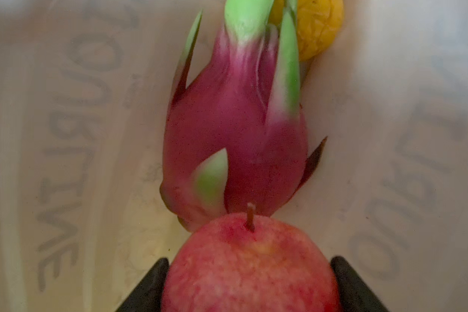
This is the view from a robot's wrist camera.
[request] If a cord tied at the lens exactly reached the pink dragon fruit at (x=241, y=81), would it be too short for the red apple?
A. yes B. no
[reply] B
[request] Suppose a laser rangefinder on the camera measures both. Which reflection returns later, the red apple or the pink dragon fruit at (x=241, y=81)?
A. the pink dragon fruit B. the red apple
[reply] A
